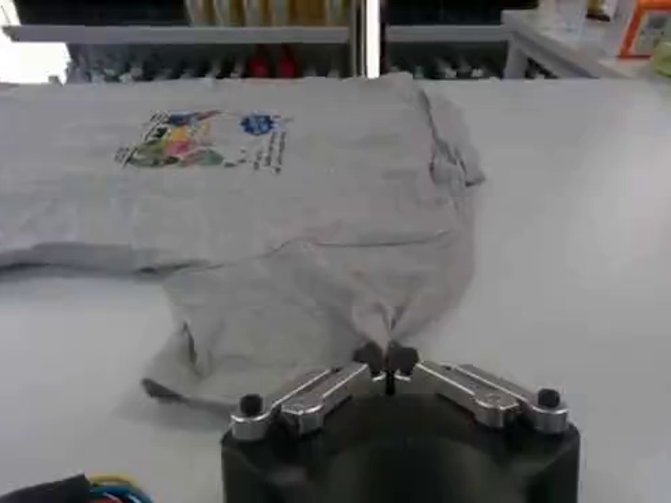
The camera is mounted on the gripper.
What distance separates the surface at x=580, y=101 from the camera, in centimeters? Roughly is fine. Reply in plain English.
The range from the camera to the surface at x=580, y=101 is 54 cm.
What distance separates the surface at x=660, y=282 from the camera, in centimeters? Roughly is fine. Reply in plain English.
The range from the camera to the surface at x=660, y=282 is 27 cm.
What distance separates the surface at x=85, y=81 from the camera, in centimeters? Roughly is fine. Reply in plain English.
The range from the camera to the surface at x=85, y=81 is 135 cm.
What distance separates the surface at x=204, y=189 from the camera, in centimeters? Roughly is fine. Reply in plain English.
The range from the camera to the surface at x=204, y=189 is 37 cm.
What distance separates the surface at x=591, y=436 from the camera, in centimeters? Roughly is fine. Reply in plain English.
The range from the camera to the surface at x=591, y=436 is 19 cm.
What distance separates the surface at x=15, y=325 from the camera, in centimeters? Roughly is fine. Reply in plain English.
The range from the camera to the surface at x=15, y=325 is 26 cm.
